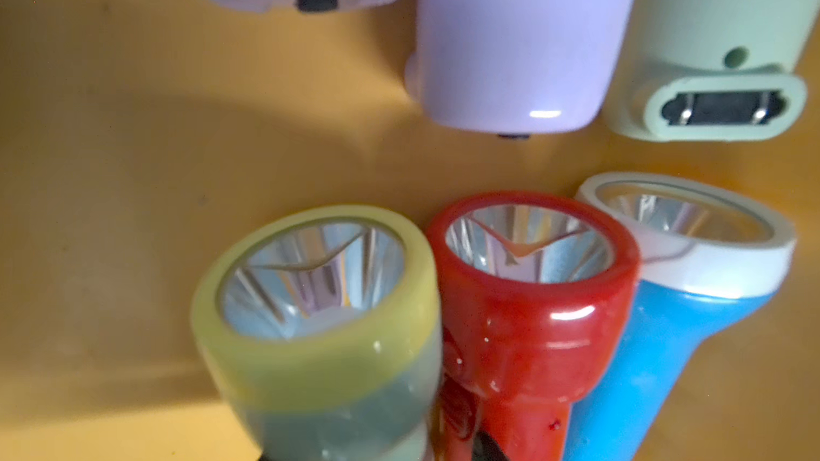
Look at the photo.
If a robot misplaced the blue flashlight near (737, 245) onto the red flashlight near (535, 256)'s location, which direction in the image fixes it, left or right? Right.
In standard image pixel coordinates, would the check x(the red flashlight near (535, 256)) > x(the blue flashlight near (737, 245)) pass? No.
